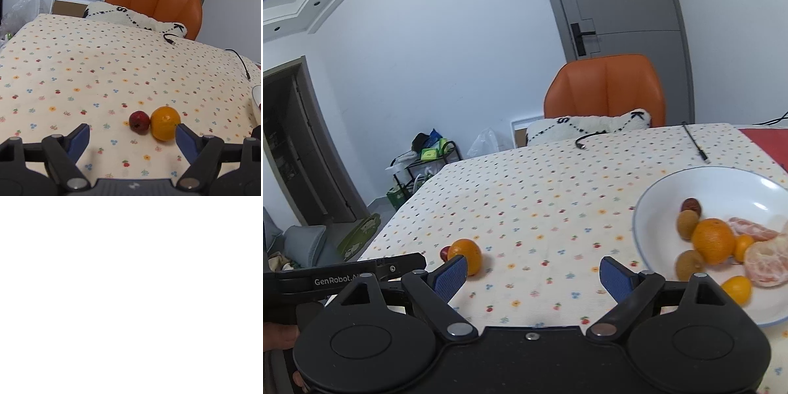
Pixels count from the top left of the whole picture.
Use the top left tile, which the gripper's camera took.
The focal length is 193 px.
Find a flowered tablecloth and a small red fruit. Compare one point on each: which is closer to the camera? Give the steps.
Flowered tablecloth: at (74, 74), depth ≈ 27.4 cm
Small red fruit: at (139, 121), depth ≈ 21.2 cm
Depths: 21.2 < 27.4
Answer: small red fruit
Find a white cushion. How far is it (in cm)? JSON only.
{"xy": [136, 19], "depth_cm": 84.1}
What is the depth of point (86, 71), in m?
0.289
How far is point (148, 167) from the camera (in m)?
0.186
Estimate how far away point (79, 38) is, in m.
0.374
